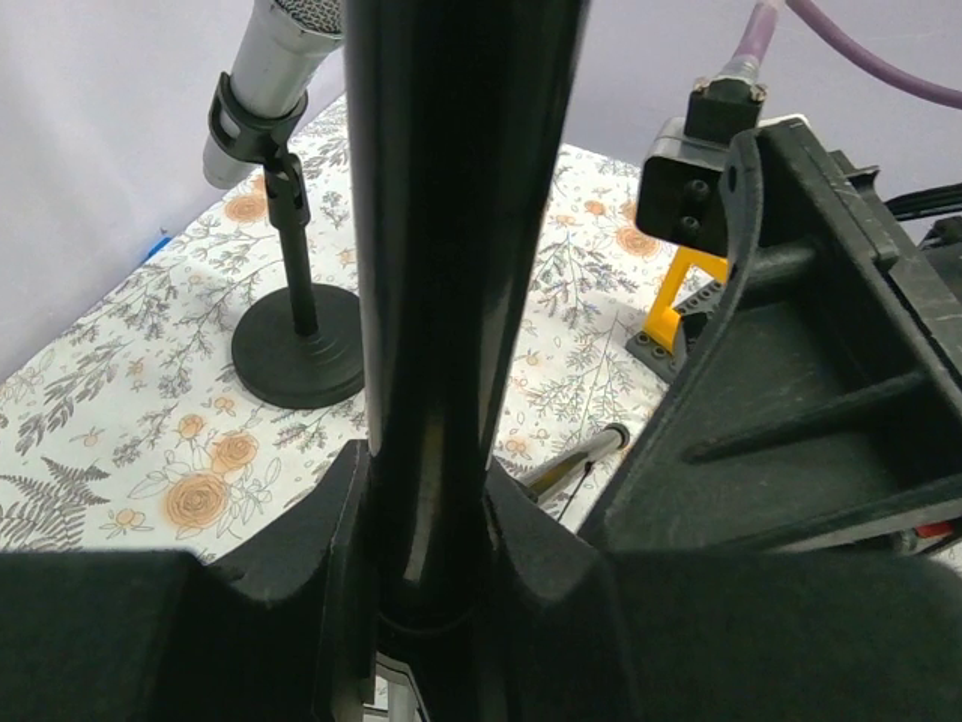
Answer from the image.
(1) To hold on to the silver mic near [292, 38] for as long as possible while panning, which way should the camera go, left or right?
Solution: left
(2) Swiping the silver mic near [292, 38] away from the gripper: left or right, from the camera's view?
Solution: left
